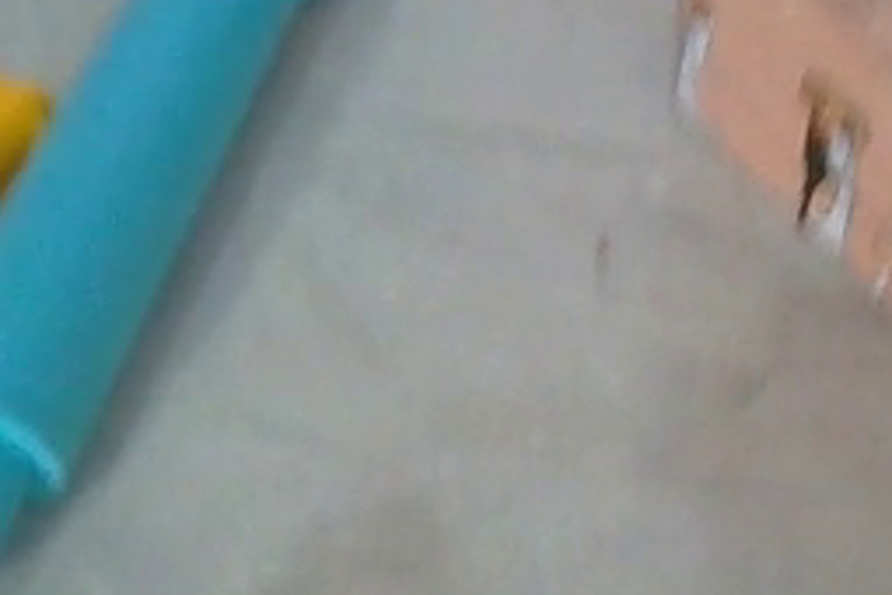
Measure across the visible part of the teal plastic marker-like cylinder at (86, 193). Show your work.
Physical size ≈ 3.1 cm
Edge pixels: (29, 162), (179, 245)
Size in the image = √((179 − 29)² + (245 − 162)²) = 171 px
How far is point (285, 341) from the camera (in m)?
0.26
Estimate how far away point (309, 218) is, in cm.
28.4
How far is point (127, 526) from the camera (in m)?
0.23
